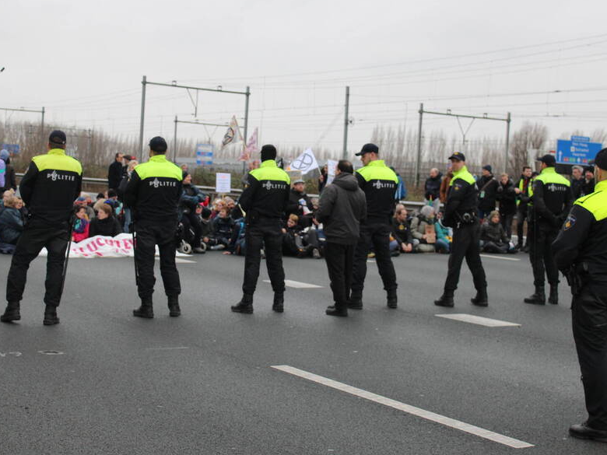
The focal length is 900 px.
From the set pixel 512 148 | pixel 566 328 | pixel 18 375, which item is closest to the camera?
pixel 18 375

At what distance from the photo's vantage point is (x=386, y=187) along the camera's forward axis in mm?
11548

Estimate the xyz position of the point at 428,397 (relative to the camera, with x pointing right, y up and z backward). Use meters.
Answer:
(0.93, -1.26, -6.69)

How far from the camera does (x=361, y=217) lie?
10980 mm

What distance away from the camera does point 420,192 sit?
154ft

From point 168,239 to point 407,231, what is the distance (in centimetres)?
1104

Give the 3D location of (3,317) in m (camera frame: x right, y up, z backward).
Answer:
(-3.11, -0.93, -9.22)

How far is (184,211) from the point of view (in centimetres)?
1857

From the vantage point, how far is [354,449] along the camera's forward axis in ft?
17.4

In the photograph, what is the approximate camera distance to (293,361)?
7.85m

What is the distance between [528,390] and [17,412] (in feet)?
12.6

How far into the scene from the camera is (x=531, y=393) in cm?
699

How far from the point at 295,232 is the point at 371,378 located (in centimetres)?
1186

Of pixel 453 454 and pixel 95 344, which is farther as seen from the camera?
pixel 95 344

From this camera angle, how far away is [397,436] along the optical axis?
5594 millimetres

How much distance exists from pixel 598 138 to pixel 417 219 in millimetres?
58238

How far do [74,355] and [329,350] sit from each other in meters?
2.35

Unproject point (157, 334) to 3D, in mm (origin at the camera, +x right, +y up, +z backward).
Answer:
(-1465, -1070, -8976)

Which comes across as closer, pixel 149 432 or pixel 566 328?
pixel 149 432

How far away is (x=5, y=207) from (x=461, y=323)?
409 inches

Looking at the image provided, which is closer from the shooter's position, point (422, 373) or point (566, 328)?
point (422, 373)

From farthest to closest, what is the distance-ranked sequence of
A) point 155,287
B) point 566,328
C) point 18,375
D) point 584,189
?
point 584,189 → point 155,287 → point 566,328 → point 18,375

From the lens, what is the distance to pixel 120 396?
6.31 metres
